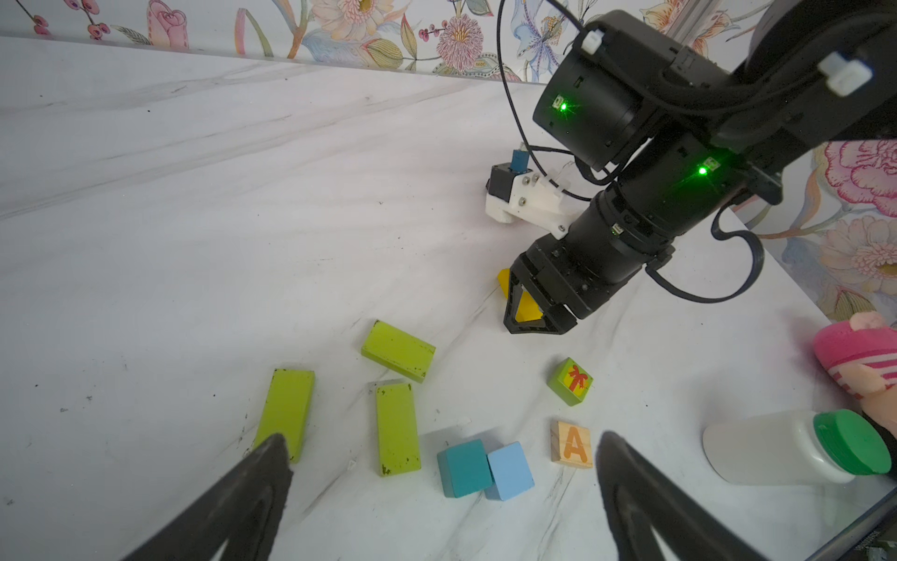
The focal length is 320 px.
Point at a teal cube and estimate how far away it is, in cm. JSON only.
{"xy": [464, 468], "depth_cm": 22.8}
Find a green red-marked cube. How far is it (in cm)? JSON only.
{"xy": [570, 381], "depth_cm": 29.5}
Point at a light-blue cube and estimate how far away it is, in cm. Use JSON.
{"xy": [509, 470], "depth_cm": 23.5}
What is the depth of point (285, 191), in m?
0.357
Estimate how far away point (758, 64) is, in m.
0.149
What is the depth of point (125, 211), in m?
0.301
